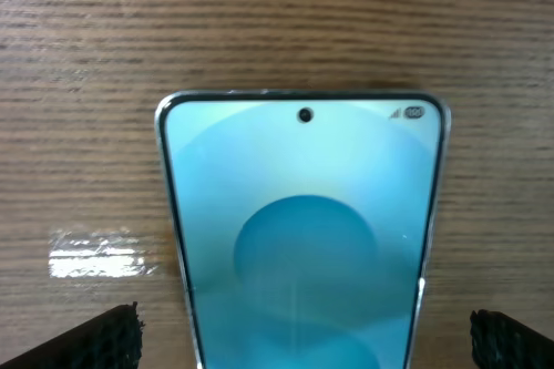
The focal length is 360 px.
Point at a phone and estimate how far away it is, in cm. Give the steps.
Pixel: (303, 170)
Edge pixels: (177, 244), (429, 244)
Size in the image = 429 − 177 = 252 px
Physical size ≈ 7.2 cm
Depth = focal length × physical size / size in the image = 360 × 7.2 / 252 = 10.3 cm
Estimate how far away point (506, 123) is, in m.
0.103
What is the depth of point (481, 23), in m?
0.091
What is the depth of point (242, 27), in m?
0.086
